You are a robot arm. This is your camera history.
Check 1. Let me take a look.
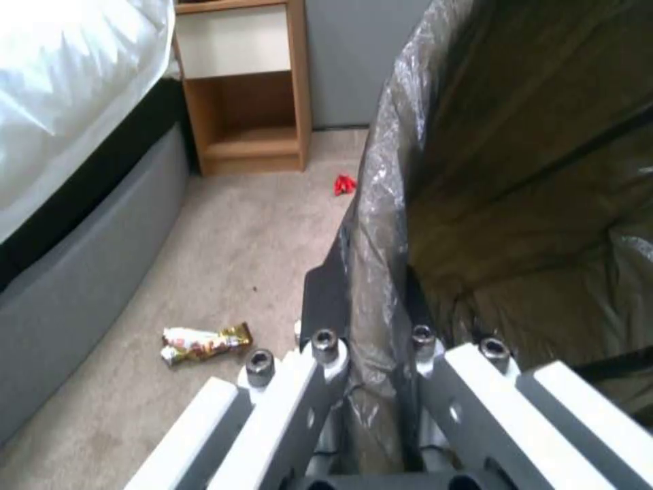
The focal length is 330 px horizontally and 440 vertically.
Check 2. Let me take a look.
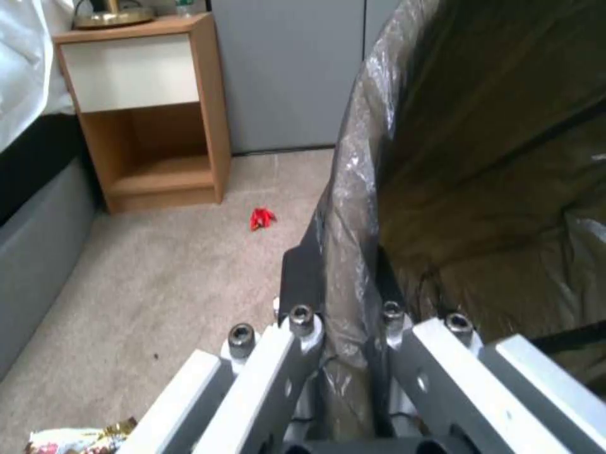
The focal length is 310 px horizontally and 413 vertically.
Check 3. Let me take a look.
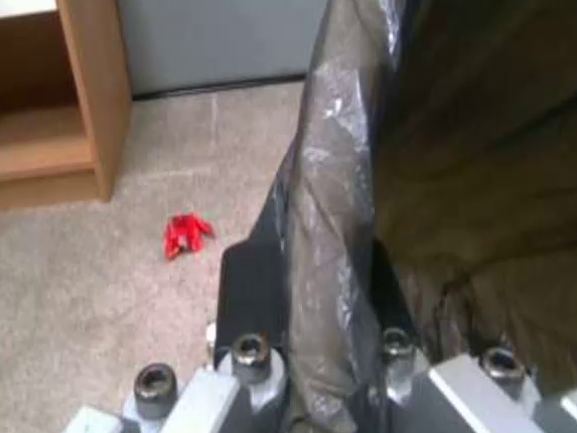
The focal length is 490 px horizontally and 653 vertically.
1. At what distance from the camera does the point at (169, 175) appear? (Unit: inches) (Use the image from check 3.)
38.8 in.
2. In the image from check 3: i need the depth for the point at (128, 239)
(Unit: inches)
33.8 in.
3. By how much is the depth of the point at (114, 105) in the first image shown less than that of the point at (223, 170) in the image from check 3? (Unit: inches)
8.0 in.
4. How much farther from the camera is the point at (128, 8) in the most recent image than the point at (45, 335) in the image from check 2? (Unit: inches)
14.1 in.
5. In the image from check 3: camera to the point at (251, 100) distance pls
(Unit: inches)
46.3 in.
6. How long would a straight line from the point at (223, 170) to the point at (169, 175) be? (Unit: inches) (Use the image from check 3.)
4.2 in.
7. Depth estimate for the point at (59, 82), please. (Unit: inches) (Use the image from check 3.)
44.2 in.
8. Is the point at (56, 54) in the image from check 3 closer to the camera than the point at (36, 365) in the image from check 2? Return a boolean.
False
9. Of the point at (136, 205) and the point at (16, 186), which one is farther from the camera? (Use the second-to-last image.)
The point at (136, 205).
